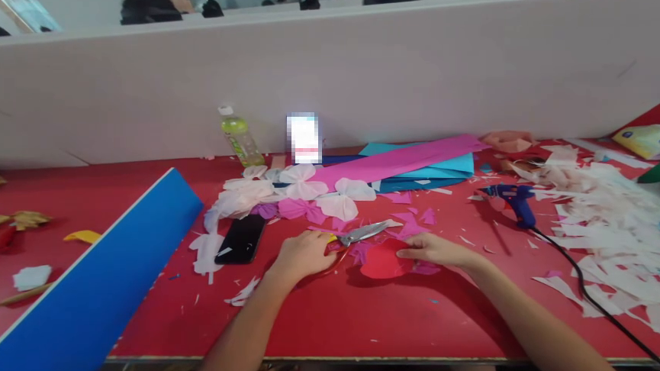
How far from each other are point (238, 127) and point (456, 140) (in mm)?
574

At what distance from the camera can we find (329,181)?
1.915 ft

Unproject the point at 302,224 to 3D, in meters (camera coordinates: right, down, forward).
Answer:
(-0.057, 0.109, 0.499)

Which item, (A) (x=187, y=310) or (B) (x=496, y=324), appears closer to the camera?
(B) (x=496, y=324)

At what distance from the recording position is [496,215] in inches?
18.78

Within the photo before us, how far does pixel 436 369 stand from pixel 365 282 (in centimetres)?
25.5

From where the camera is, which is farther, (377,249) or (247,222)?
(247,222)

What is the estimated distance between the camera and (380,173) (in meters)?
0.598

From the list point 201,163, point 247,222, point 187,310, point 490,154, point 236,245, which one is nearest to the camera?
point 187,310

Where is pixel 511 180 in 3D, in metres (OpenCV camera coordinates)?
(0.438, -0.017, 0.574)

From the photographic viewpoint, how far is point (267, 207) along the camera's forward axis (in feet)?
1.769

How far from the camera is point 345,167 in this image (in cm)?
61.7

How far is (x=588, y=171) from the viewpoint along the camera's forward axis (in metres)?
0.509

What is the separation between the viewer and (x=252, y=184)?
0.600 metres

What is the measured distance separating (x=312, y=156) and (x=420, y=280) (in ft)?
1.557

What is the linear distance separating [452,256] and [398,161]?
0.375 metres

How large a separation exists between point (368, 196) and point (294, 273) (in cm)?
29.2

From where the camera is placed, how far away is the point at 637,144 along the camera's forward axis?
24.76 inches

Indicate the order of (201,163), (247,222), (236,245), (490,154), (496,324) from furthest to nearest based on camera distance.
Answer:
(201,163), (490,154), (247,222), (236,245), (496,324)

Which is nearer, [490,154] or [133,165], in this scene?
[490,154]

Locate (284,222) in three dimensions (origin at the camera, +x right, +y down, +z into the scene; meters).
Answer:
(-0.098, 0.107, 0.506)

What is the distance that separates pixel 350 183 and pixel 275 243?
25.1 centimetres

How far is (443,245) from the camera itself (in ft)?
1.112
